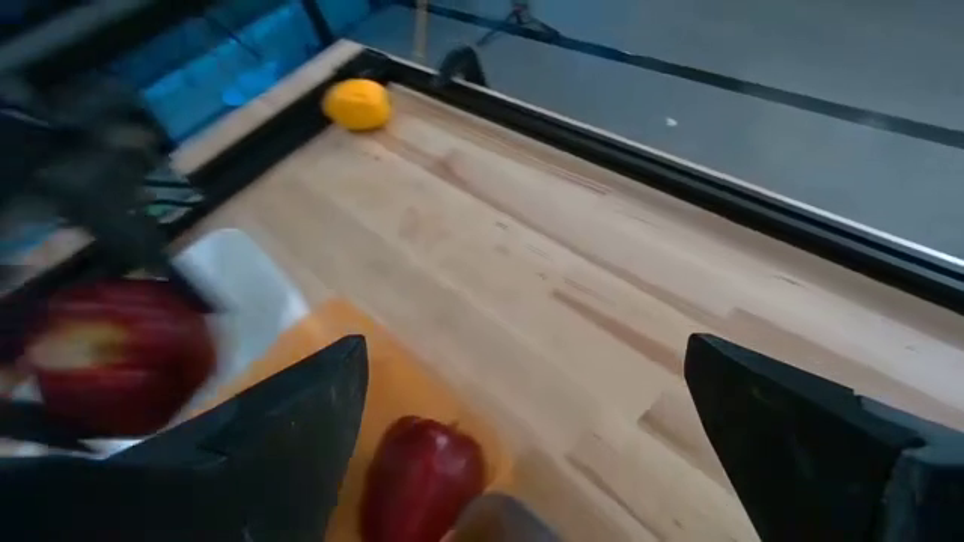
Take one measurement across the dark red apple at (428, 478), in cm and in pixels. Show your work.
Physical span: about 6.7 cm
Opposite edges: (366, 478), (484, 478)
Apparent span = 484 - 366 = 118 px
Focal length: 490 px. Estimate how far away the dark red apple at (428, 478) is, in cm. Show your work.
Distance from the camera = focal length * physical span / apparent span = 490 * 6.7 / 118 = 27.8 cm
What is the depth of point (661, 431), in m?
0.308
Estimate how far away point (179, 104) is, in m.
2.713
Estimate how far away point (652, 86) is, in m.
1.906
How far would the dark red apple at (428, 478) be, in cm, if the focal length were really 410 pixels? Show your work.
Distance from the camera = focal length * physical span / apparent span = 410 * 6.7 / 118 = 23.3 cm
